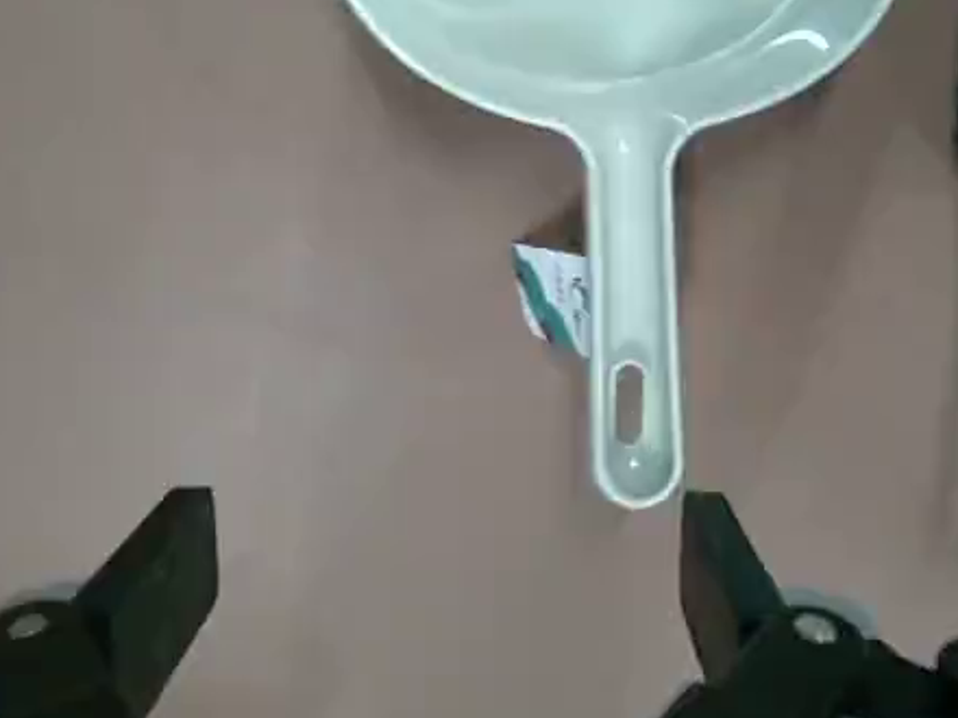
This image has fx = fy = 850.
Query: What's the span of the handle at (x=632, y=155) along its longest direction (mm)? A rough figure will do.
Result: Around 133mm
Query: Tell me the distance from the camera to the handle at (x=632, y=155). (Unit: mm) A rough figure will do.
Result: Around 295mm
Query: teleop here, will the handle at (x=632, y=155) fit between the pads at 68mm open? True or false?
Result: True
